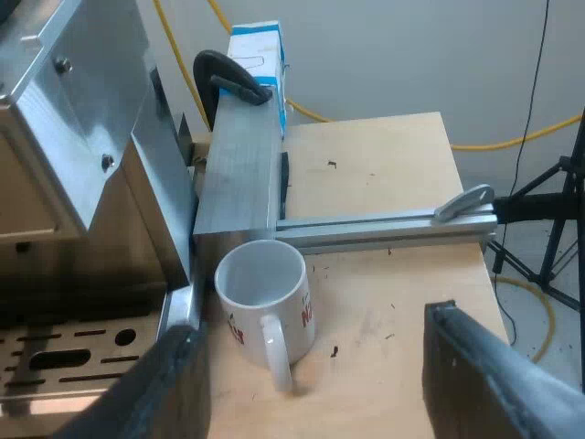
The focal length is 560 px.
### What's the spatial distance between the mug at (265, 294) and the point at (65, 63)? Round it. Use a full sentence.
The Euclidean distance from the mug at (265, 294) to the point at (65, 63) measures 12 inches.

### What's the spatial distance between the point at (310, 133) and the point at (323, 66)? Round it. Use a full sentence.
The Euclidean distance from the point at (310, 133) to the point at (323, 66) measures 22 inches.

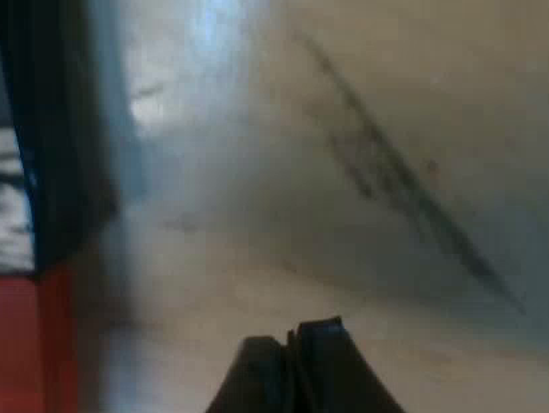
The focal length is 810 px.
### What's the spatial distance between the table at (537, 30) and the point at (221, 16)? Round it. Use a full sentence.
The Euclidean distance from the table at (537, 30) to the point at (221, 16) measures 2 inches.

### What's the spatial distance between the point at (258, 298) and the point at (341, 187)? Round it. Use a full sentence.
The Euclidean distance from the point at (258, 298) to the point at (341, 187) measures 1 inch.

